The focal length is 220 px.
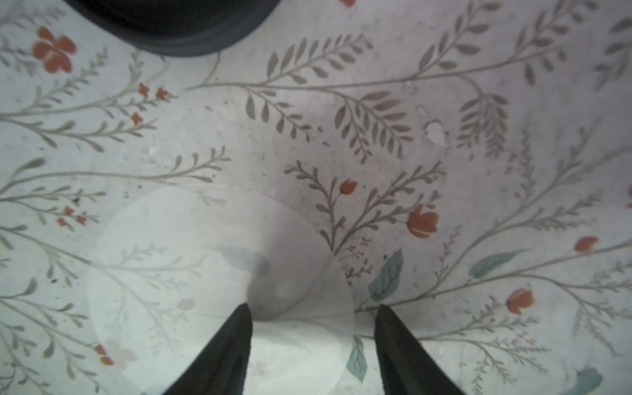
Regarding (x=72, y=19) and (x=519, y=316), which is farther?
(x=519, y=316)

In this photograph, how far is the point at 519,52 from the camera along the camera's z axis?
0.251ft

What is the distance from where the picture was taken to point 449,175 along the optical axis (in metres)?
0.086

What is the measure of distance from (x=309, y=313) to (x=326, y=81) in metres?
0.091

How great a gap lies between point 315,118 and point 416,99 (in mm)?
37

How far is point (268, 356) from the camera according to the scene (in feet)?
0.350

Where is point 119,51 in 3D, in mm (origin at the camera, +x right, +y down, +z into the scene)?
(-69, -48, 79)

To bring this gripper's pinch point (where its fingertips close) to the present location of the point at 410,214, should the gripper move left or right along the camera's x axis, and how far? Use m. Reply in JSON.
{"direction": "right", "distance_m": 0.038}

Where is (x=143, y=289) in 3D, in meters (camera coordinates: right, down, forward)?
(-0.077, 0.040, 0.099)

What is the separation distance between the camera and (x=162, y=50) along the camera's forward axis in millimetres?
75

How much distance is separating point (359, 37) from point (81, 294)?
0.156m

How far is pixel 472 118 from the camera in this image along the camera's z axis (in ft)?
0.266

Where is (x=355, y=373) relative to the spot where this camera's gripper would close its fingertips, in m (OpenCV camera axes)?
(0.020, 0.031, 0.013)

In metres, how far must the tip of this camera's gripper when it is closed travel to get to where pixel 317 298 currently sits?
0.008

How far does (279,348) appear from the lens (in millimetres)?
105

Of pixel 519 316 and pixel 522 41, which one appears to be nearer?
pixel 522 41

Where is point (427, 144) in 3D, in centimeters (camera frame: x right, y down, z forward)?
(4.3, -1.8, 8.4)

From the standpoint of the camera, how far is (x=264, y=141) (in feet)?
0.279

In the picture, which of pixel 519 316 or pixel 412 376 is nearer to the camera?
pixel 412 376

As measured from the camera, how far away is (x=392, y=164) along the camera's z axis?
0.281ft

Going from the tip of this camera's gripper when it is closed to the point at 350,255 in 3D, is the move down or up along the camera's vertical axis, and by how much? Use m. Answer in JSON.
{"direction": "up", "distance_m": 0.026}

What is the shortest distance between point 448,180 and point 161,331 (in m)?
0.142

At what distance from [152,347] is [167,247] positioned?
51mm

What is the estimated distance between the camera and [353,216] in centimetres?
9.0
